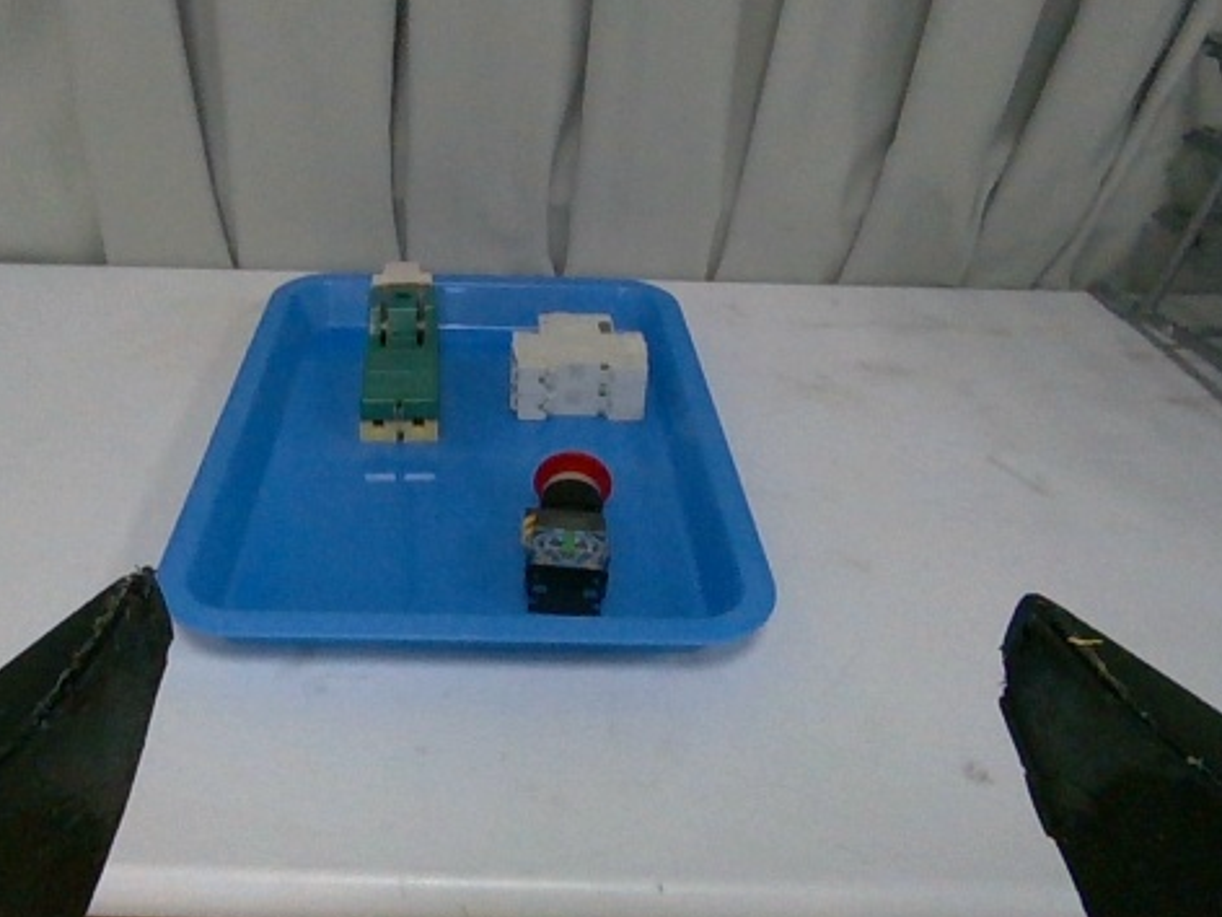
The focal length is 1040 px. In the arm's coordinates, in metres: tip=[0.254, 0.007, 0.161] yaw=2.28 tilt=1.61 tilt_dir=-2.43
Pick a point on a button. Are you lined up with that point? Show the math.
Button: pixel (568, 537)
Where the gripper would land if lowered vertically: below the image
Error right in the image ~ 0.038 m
Error up in the image ~ 0.292 m
Image right, in the arm's axes = (cos(yaw), sin(yaw)) = (cos(2.28), sin(2.28)) = (-0.651, 0.759)
Image up, in the arm's axes = (-sin(yaw), cos(yaw)) = (-0.759, -0.651)
Move = error right * image right + error up * image up = 0.038 * (-0.651, 0.759) + 0.292 * (-0.759, -0.651) = (-0.246, -0.161) m
New position = tip + move = (0.254, 0.007) + (-0.246, -0.161) = (0.008, -0.154) m
Length of the move = sqrt((-0.246)**2 + (-0.161)**2) = 0.294 m
Lined up (within 0.02 m)? 0.294 >= 0.02, so no
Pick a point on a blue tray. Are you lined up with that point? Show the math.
Blue tray: pixel (283, 560)
Where the gripper would land if lowered vertically: below the image
Error right in the image ~ -0.093 m
Error up in the image ~ 0.313 m
Image right, in the arm's axes = (cos(yaw), sin(yaw)) = (cos(2.28), sin(2.28)) = (-0.651, 0.759)
Image up, in the arm's axes = (-sin(yaw), cos(yaw)) = (-0.759, -0.651)
Move = error right * image right + error up * image up = -0.093 * (-0.651, 0.759) + 0.313 * (-0.759, -0.651) = (-0.177, -0.274) m
New position = tip + move = (0.254, 0.007) + (-0.177, -0.274) = (0.077, -0.267) m
Length of the move = sqrt((-0.177)**2 + (-0.274)**2) = 0.326 m
Lined up (within 0.02 m)? 0.326 >= 0.02, so no
